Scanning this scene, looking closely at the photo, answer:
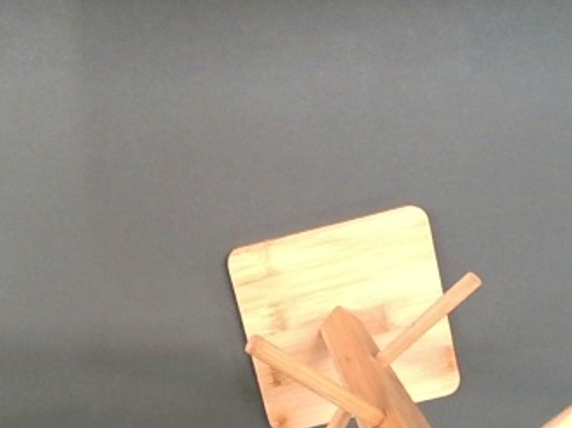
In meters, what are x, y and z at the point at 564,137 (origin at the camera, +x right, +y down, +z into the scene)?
(0.215, -0.058, 0.558)

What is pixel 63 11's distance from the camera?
0.52 metres

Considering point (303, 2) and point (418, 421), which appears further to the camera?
point (303, 2)

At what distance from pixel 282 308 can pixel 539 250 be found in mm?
212

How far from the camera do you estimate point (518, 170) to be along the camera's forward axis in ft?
1.83

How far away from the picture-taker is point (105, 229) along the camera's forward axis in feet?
1.76

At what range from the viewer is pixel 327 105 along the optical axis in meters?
0.54

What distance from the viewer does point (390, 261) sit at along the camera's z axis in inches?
21.41

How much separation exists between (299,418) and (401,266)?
0.15m

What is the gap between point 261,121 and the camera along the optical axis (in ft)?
1.77

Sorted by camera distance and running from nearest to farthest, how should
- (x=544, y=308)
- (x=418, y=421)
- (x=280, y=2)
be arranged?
(x=418, y=421) < (x=280, y=2) < (x=544, y=308)

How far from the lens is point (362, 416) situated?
0.33 metres

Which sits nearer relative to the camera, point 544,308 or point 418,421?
point 418,421

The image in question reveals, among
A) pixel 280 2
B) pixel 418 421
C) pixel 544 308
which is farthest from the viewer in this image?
pixel 544 308

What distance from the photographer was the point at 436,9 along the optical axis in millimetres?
543

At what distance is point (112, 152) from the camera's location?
1.750 feet

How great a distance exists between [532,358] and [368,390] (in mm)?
262

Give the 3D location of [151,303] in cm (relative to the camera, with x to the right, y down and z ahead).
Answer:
(-11.1, 7.3, 54.6)

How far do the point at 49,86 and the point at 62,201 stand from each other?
0.09 meters

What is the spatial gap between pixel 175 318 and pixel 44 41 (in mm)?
242

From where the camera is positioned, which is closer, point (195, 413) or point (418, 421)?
point (418, 421)

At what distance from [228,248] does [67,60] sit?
194 mm

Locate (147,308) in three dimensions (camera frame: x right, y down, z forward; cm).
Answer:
(-11.4, 7.8, 54.6)
